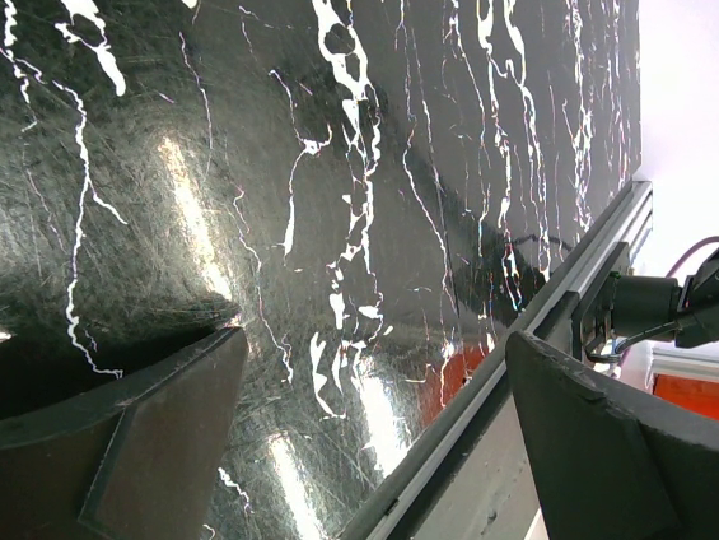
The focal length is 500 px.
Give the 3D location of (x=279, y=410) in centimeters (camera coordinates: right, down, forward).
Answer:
(-2.7, 4.8, 17.0)

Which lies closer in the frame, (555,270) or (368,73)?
(368,73)

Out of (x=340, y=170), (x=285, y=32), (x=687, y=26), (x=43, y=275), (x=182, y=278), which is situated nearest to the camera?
(x=43, y=275)

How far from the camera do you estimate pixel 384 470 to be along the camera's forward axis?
8.69 inches

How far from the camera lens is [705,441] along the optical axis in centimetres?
6.8

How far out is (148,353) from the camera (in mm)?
133

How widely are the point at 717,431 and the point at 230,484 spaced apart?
0.436 feet

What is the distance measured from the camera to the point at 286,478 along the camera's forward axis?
0.17 m

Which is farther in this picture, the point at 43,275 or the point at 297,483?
the point at 297,483

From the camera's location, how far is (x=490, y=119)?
286 mm

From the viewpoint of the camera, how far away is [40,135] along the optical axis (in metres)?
0.11

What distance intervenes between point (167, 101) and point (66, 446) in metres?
0.10

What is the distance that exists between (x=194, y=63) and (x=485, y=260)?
19.9 cm

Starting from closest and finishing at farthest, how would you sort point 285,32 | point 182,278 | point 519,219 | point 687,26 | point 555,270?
1. point 182,278
2. point 285,32
3. point 519,219
4. point 555,270
5. point 687,26

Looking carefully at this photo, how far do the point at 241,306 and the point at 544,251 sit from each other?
276 mm

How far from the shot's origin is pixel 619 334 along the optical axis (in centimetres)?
47.6

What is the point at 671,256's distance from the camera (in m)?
0.74

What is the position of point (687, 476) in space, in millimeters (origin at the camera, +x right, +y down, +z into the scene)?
(43, 27, 63)

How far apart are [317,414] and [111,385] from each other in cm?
9.8

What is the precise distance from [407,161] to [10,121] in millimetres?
150

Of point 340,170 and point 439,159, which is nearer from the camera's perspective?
point 340,170

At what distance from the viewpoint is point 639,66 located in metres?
0.60

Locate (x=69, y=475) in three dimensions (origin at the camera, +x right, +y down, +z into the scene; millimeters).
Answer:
(-40, 28, 69)
